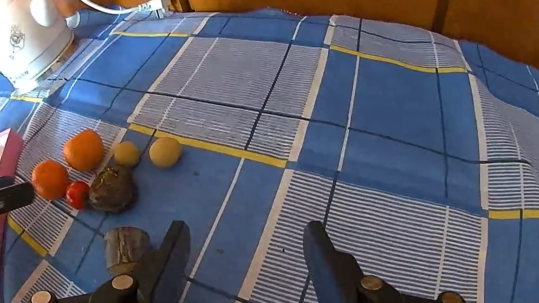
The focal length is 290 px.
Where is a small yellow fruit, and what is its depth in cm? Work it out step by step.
Position in the image: (165, 150)
Edge pixels: (157, 166), (172, 137)
Size in pixels = sqrt((172 - 157)**2 + (166 - 137)**2) = 33 px
Physical size ~ 2.8 cm
Depth = focal length * physical size / size in pixels = 290 * 2.8 / 33 = 24.6 cm
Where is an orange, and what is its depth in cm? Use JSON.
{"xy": [83, 150], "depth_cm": 23.3}
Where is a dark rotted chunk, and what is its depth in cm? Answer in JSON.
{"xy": [113, 192], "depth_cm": 21.2}
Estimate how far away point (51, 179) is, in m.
0.222
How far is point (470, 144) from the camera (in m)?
0.200
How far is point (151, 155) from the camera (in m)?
0.237
